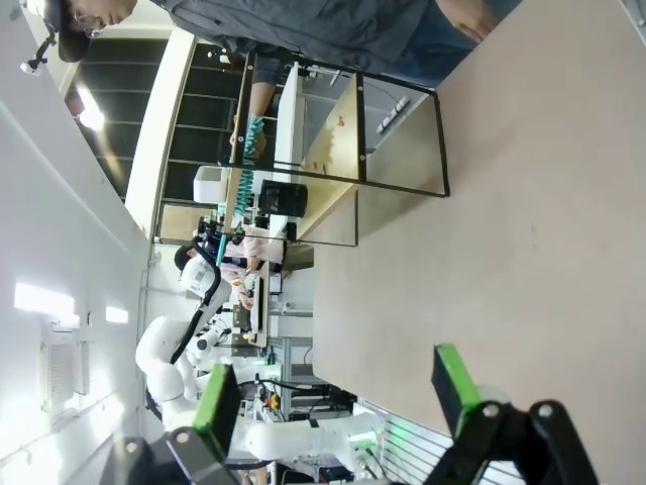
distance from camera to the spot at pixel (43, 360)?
86.3 inches

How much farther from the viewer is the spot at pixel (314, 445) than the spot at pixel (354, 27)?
12.7 inches

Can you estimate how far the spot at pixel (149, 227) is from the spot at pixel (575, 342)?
232.8 inches

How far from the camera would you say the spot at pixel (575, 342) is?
12.3 inches

